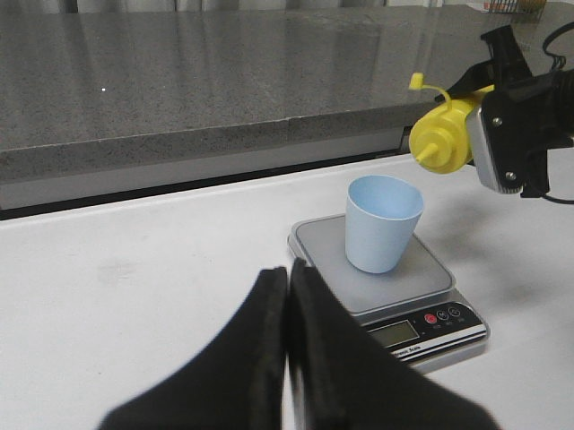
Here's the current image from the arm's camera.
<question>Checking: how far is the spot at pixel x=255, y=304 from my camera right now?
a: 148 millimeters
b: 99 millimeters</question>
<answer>b</answer>
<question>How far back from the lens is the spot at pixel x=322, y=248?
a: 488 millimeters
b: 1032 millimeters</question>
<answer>a</answer>
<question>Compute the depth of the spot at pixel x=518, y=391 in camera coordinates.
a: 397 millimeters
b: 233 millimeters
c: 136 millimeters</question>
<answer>a</answer>
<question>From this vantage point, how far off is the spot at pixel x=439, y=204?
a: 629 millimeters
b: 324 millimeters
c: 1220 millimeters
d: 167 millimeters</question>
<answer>a</answer>
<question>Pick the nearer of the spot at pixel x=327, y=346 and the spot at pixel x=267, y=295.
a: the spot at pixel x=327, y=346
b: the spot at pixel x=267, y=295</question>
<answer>a</answer>
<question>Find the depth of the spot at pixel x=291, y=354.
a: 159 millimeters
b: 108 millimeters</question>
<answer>b</answer>
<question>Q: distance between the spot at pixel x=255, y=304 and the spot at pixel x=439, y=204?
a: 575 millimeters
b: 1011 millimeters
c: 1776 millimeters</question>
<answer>a</answer>
